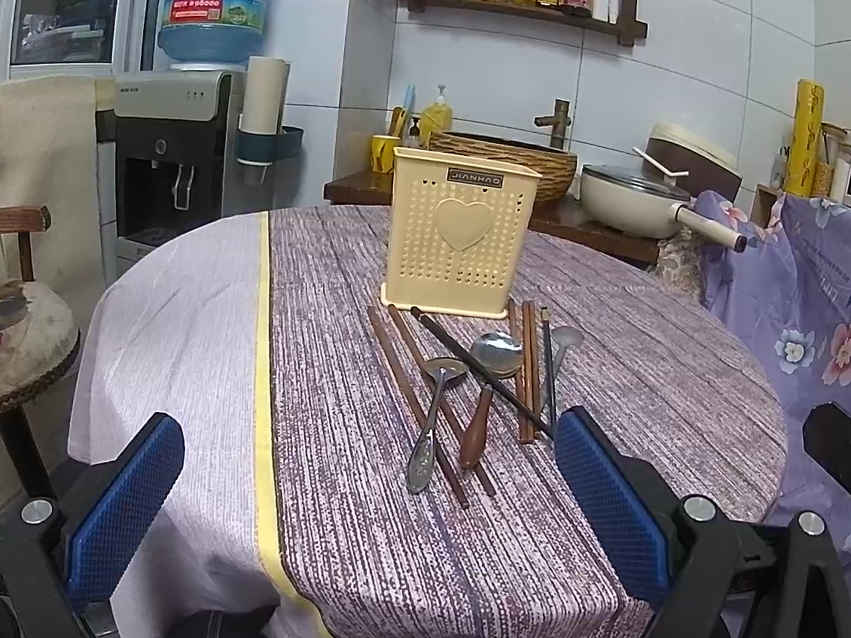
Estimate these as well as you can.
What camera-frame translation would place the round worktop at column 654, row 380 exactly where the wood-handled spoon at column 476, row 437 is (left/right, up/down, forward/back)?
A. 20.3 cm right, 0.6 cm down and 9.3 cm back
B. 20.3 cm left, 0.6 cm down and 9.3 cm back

B

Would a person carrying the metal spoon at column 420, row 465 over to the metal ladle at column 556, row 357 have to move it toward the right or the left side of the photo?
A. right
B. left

A

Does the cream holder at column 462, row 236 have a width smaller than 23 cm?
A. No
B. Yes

B

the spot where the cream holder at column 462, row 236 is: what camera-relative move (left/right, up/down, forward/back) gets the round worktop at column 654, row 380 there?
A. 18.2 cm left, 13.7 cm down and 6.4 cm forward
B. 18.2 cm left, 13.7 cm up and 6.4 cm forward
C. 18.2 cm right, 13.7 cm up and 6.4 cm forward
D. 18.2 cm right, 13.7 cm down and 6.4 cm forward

B

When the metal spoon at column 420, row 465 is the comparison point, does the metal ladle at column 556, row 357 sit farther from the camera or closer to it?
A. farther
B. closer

A

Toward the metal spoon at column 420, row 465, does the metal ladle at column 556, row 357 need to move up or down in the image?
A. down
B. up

A

